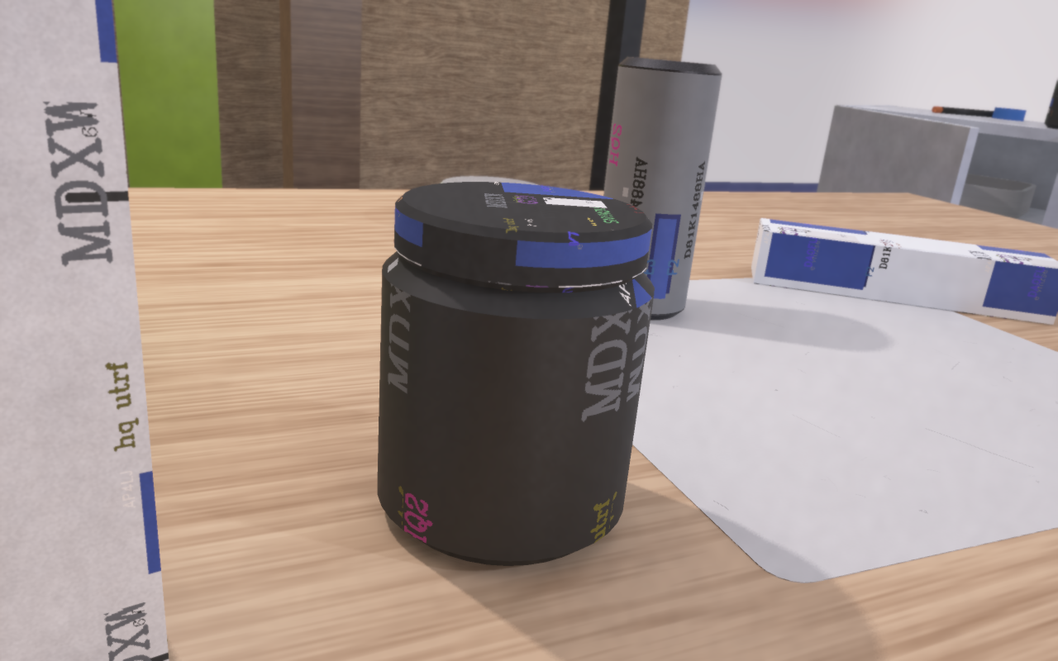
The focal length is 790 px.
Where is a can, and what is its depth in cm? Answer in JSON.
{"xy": [664, 162], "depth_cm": 40.0}
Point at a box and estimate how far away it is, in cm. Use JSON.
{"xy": [907, 270], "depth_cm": 49.9}
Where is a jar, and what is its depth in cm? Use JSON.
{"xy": [511, 368], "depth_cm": 19.4}
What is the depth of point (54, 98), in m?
0.124
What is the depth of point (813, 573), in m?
0.228
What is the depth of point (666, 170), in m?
0.402
